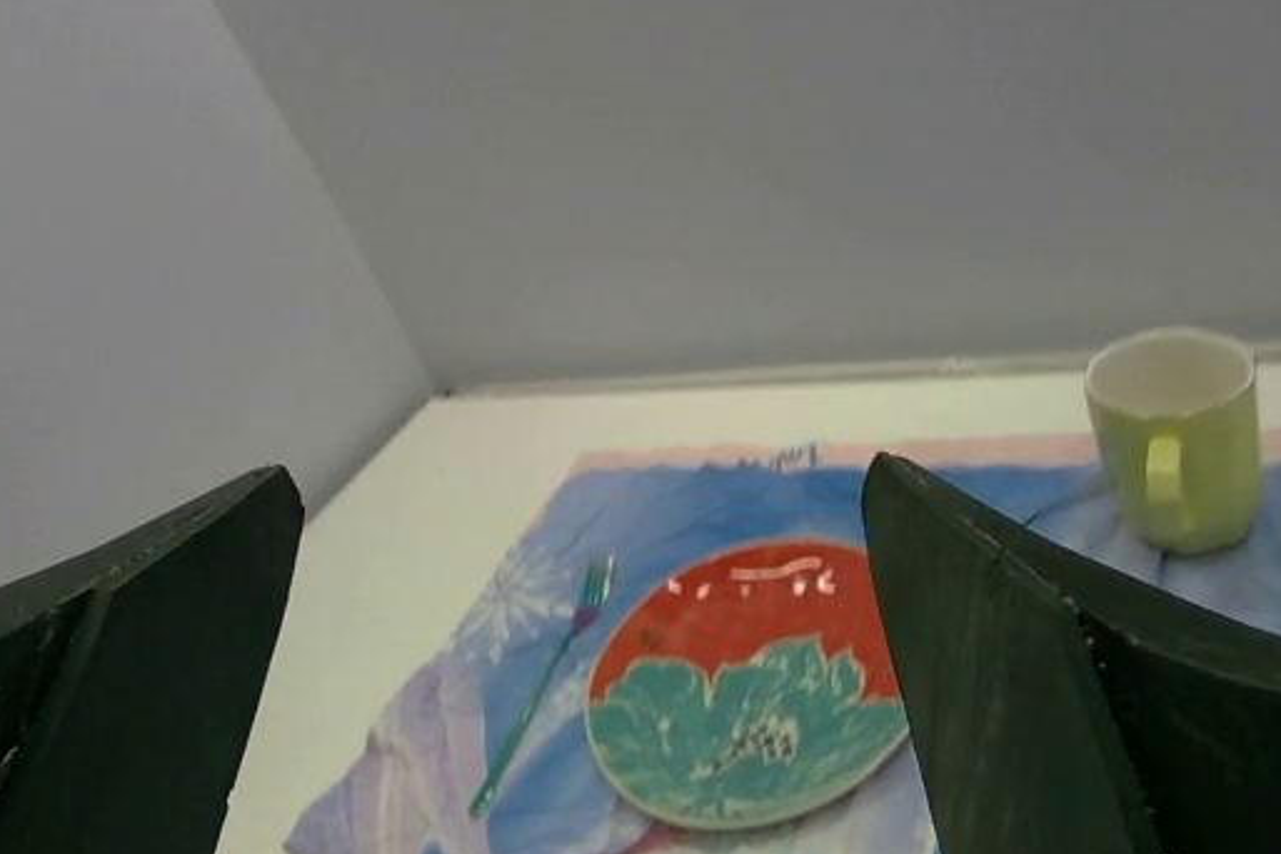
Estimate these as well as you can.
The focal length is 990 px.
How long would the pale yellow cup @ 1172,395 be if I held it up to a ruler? 13 centimeters
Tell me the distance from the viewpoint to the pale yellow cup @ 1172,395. 54 centimeters
